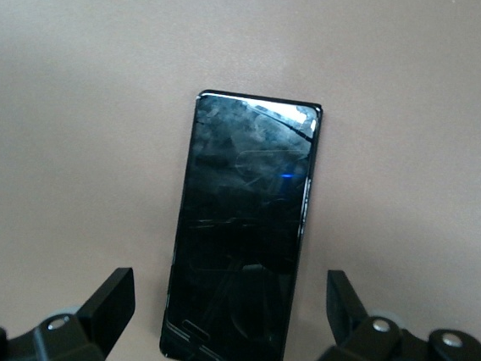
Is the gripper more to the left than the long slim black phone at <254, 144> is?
yes

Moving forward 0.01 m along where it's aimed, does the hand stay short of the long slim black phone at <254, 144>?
yes

